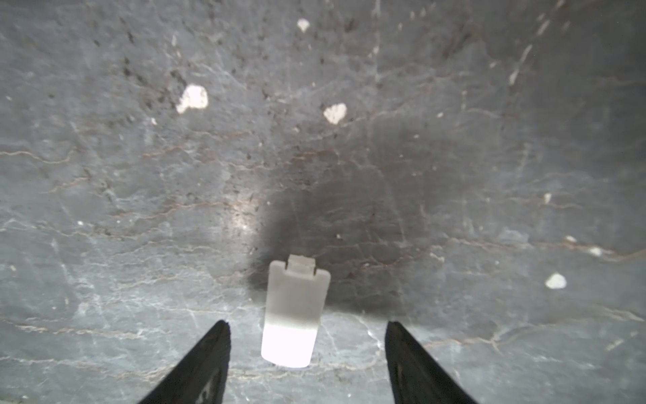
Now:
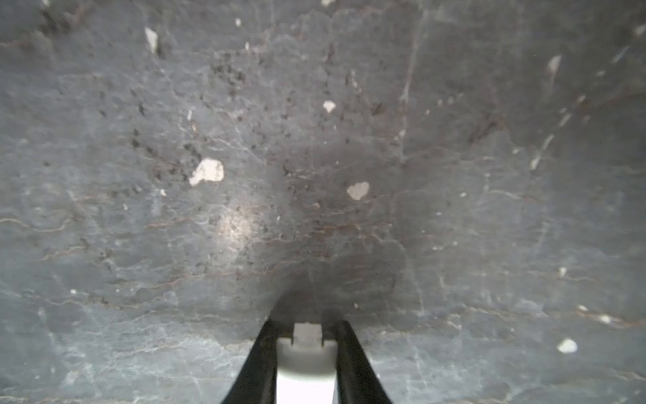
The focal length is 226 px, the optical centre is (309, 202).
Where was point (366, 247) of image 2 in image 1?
[346, 174]
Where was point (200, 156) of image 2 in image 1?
[185, 82]
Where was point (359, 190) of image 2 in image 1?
[336, 113]
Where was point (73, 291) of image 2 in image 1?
[80, 222]
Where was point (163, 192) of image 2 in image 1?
[153, 121]
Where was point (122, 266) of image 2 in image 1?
[121, 197]
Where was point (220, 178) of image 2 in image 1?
[204, 104]
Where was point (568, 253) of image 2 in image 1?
[552, 177]
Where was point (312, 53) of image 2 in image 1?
out of view
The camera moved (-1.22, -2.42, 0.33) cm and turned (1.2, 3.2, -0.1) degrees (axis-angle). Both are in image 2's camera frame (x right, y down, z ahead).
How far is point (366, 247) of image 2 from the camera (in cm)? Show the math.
Match in image 1: (346, 174)
Lens distortion: small
Without the rotation = (346, 174) rotated by (-1.2, -3.2, 0.1) degrees = (333, 179)
Disparity in y = 179 - 247 = -68 px
Pixels from centre = 179 - 202 = -23 px
Depth = (focal length * move down - pixels from centre * move ahead) / disparity = (226 * (-2.42) - (-23) * 0.33) / (-68) = (-546.92 - (-7.59)) / (-68) = -539.33 / (-68) = 7.9 cm
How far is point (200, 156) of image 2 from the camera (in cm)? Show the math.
Match in image 1: (185, 82)
Lens distortion: small, but non-square pixels can throw off triangulation
Depth ≈ 7.6 cm
